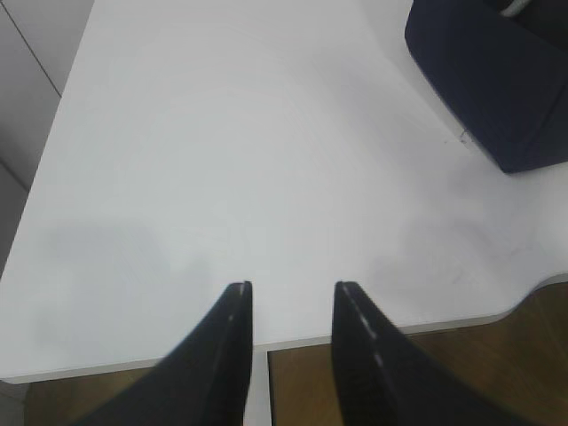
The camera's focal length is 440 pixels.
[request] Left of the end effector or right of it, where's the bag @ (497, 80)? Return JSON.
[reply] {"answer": "right"}
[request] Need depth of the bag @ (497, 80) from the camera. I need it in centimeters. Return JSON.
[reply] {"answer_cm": 36.6}
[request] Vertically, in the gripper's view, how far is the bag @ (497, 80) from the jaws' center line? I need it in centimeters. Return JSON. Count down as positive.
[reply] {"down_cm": -3.6}
